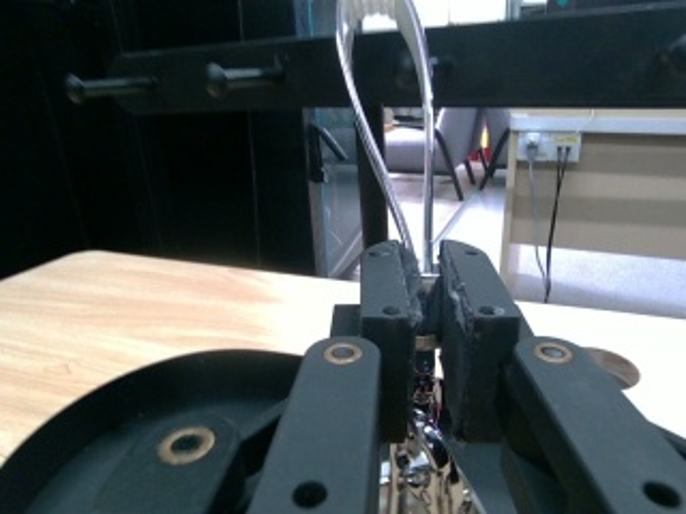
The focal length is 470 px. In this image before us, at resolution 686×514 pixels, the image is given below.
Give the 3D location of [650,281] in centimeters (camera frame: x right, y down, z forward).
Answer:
(127.3, 10.2, 181.6)

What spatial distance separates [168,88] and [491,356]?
180 millimetres

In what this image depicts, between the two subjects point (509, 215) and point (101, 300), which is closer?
point (101, 300)

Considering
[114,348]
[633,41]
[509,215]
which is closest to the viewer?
[633,41]

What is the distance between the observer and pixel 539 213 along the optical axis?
1328mm

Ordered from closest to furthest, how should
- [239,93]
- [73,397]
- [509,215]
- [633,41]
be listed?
[633,41] < [239,93] < [73,397] < [509,215]

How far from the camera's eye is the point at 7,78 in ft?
3.609

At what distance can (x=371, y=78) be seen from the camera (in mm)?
161

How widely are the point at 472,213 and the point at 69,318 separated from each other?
2611mm

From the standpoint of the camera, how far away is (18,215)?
1141mm

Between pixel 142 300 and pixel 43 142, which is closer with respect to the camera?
pixel 142 300

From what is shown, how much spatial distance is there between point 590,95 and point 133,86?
17.2cm

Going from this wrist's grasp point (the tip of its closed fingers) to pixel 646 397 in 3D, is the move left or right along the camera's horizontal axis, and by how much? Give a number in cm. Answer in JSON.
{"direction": "right", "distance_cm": 16.1}

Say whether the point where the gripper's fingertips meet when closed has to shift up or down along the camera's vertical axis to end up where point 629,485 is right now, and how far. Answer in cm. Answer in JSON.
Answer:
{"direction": "down", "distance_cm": 1.7}

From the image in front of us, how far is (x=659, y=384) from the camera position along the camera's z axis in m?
0.269

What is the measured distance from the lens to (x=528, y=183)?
1.312 metres

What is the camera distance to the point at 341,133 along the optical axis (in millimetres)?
1741

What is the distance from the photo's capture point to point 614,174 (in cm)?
120.8

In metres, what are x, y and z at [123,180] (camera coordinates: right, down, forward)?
(-0.624, -0.218, 1.388)

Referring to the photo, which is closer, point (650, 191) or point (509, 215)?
point (650, 191)

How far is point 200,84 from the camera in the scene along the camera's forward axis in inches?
7.58

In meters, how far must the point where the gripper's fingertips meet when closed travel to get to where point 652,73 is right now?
0.085

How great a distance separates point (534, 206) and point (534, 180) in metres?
0.076

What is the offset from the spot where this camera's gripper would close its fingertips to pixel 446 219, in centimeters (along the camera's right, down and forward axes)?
(60.2, -22.9, 261.1)

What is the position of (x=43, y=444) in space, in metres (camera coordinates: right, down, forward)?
(-0.140, 0.088, 0.231)

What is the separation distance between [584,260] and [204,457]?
7.000ft

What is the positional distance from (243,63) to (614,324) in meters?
0.316
